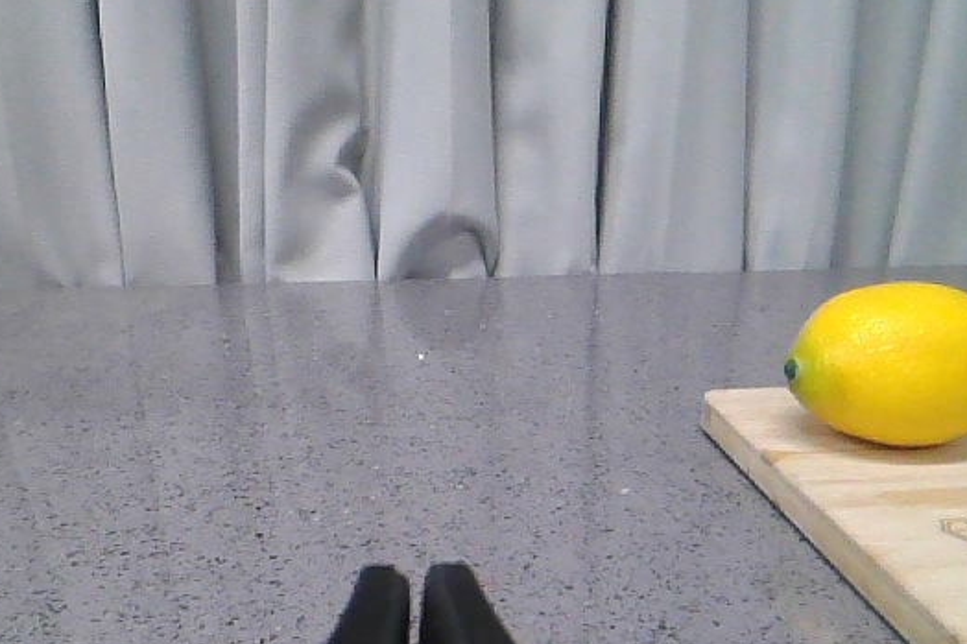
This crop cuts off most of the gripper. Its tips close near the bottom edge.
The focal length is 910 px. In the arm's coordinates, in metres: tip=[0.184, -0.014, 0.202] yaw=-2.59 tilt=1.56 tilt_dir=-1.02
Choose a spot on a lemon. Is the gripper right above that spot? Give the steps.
Lemon: at (899, 360)
Going straight down, the gripper lands: below the image
Offset right in the image ≈ 0.179 m
Offset up in the image ≈ 0.211 m
Image right, in the arm's axes = (cos(yaw), sin(yaw)) = (cos(-2.59), sin(-2.59)) = (-0.852, -0.524)
Image up, in the arm's axes = (-sin(yaw), cos(yaw)) = (0.524, -0.852)
Move = offset right × image right + offset up × image up = 0.179 × (-0.852, -0.524) + 0.211 × (0.524, -0.852) = (-0.042, -0.274) m
New position = tip + move = (0.184, -0.014) + (-0.042, -0.274) = (0.142, -0.288) m
Distance to move = √((-0.042)² + (-0.274)²) = 0.277 m
Lined up (within 0.02 m)? 0.277 ≥ 0.02, so no
